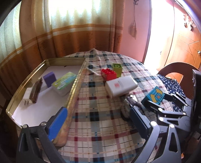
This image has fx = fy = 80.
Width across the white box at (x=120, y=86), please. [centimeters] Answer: 4.4 cm
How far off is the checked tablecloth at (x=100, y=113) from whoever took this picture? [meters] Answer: 0.173 m
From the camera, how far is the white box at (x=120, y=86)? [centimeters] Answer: 17.3 cm
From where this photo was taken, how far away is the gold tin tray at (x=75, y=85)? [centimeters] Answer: 17.2 cm
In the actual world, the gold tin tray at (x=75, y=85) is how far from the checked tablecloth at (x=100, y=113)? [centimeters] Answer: 8.7 cm
